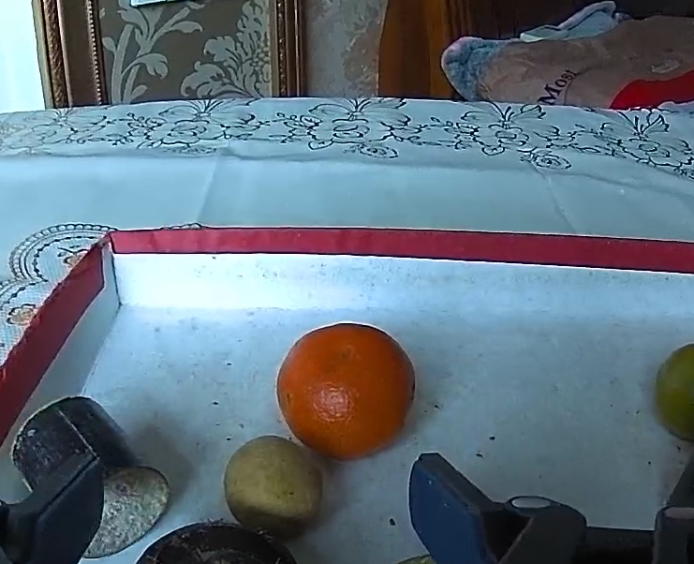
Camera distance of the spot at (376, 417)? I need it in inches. The spot at (376, 417) sits about 8.1 inches away.
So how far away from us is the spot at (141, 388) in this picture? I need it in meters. Roughly 0.242 meters from the viewpoint.
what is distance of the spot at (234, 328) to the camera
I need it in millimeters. 275 millimeters from the camera.
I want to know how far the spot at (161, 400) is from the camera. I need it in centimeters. 23.7 centimeters or so.
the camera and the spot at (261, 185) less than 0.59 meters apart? Yes
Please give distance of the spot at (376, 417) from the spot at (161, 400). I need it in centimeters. It's about 8.0 centimeters.
